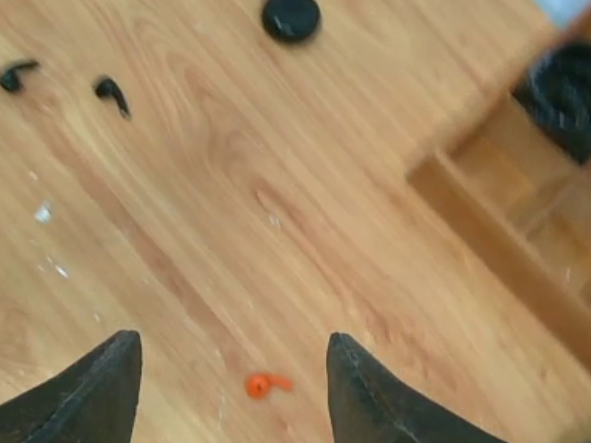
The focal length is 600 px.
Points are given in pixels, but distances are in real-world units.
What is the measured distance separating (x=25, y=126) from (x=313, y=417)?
0.28 meters

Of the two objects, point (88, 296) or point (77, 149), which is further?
point (77, 149)

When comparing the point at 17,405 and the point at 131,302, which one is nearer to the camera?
the point at 17,405

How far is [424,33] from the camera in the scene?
1.777 ft

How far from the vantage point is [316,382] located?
40.7cm

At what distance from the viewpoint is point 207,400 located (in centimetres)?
38.2

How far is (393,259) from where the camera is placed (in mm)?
457

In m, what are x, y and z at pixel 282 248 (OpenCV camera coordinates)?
(-0.010, 0.020, 0.434)

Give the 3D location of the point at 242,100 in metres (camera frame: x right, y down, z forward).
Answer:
(-0.041, -0.092, 0.466)

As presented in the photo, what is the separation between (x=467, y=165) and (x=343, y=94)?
0.380 ft

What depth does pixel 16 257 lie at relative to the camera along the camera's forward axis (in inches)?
14.85

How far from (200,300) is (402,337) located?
0.15 m

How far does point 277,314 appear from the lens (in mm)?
416

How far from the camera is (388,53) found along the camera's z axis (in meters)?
0.52

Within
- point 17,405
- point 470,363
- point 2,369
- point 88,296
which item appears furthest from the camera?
point 470,363

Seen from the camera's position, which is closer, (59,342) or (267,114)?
(59,342)

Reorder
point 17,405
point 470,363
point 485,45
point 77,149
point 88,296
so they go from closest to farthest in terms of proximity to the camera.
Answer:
point 17,405
point 88,296
point 77,149
point 470,363
point 485,45

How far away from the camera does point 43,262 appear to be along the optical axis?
1.251ft

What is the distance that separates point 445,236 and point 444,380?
113 mm

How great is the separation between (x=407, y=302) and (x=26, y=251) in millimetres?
270

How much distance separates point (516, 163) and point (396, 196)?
4.38 inches

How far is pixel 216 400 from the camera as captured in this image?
38.3 cm

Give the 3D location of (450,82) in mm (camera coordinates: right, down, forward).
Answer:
(132, -118, 532)
